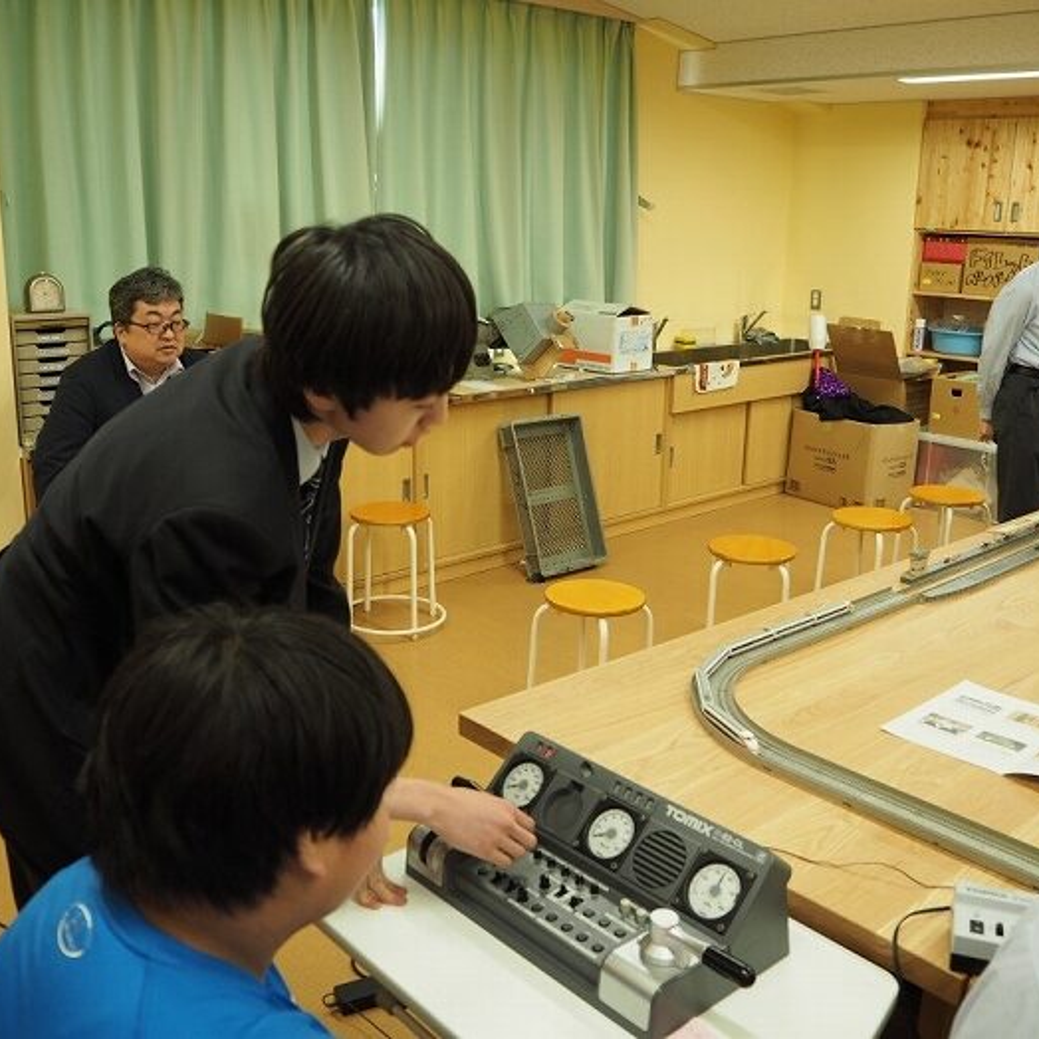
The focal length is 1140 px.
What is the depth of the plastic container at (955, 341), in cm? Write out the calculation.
Opposite edges: (929, 339), (981, 344)
Physical span: about 29.1 cm
Span in the image = sqrt((981 - 929)^2 + (344 - 339)^2) = 52 px
Depth = focal length * physical span / span in the image = 1140 * 29.1 / 52 = 638.0 cm
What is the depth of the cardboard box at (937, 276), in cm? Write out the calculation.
Opposite edges: (917, 278), (962, 278)
Physical span: about 25.1 cm
Span in the image = 962 - 917 = 45 px
Depth = focal length * physical span / span in the image = 1140 * 25.1 / 45 = 635.9 cm
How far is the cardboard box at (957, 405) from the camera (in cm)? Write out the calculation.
Opposite edges: (954, 372), (954, 437)
Physical span: about 34.5 cm
Span in the image = 437 - 372 = 65 px
Depth = focal length * physical span / span in the image = 1140 * 34.5 / 65 = 605.1 cm
